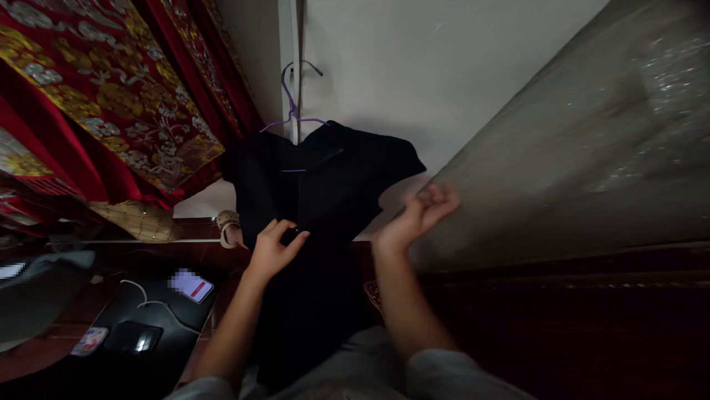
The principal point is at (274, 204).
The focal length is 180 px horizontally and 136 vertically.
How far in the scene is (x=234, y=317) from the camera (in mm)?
293

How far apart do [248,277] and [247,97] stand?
0.543m

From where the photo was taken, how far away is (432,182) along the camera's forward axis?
588mm

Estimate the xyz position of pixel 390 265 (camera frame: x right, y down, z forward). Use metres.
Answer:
(0.175, 0.121, 0.267)

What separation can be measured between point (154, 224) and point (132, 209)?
86 mm

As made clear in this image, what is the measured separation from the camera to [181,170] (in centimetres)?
34.0

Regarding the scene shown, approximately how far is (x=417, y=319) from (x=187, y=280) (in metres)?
0.656

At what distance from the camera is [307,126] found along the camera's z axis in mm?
439

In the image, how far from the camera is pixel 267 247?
0.296 metres

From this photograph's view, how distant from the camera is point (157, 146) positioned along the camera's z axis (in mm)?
287

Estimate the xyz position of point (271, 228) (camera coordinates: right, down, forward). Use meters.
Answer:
(-0.004, 0.057, 0.314)

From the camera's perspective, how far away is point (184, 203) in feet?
3.948

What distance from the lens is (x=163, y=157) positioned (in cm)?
30.6

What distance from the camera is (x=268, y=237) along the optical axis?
0.982 ft

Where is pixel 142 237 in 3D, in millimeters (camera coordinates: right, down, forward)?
(-418, 139, 564)

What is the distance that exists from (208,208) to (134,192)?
936 millimetres

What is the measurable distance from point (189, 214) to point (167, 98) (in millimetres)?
1054
